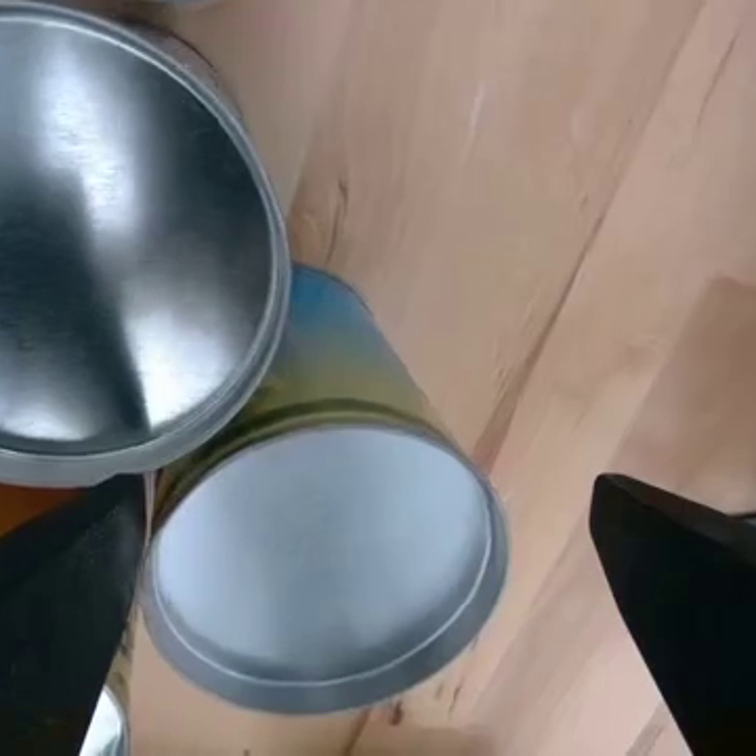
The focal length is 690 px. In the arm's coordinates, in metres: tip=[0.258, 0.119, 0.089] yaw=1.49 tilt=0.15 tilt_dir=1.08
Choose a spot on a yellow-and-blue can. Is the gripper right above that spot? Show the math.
Yellow-and-blue can: pixel (320, 557)
Spot straight below the gripper: (379, 497)
Offset right in the picture ≈ -0.010 m
Offset up in the picture ≈ -0.010 m
Picture right, in the arm's axes = (cos(yaw), sin(yaw)) = (cos(1.49), sin(1.49)) = (0.081, 0.997)
Picture up, in the arm's axes = (-sin(yaw), cos(yaw)) = (-0.997, 0.081)
Move = offset right × picture right + offset up × picture up = -0.010 × (0.081, 0.997) + (-0.010) × (-0.997, 0.081) = (0.009, -0.011) m
Target = tip + move = (0.258, 0.119) + (0.009, -0.011) = (0.267, 0.108) m
Distance to move = √(0.009² + (-0.011)²) = 0.014 m
Lined up (within 0.02 m)? 0.014 < 0.02, so yes
